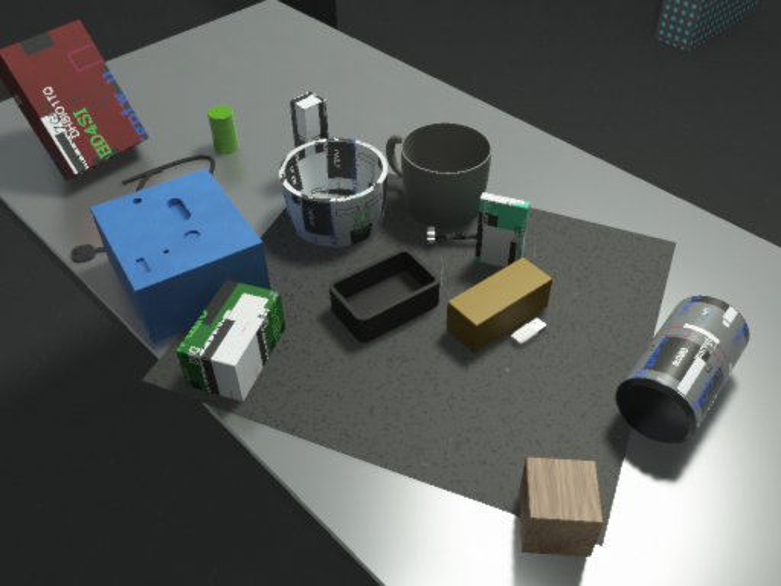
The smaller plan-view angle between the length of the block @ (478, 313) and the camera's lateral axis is 38°.
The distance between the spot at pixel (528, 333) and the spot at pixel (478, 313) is 5.7 cm.
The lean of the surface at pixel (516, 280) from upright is 90°.
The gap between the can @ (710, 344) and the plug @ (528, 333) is 9.4 cm.
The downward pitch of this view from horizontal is 45°.
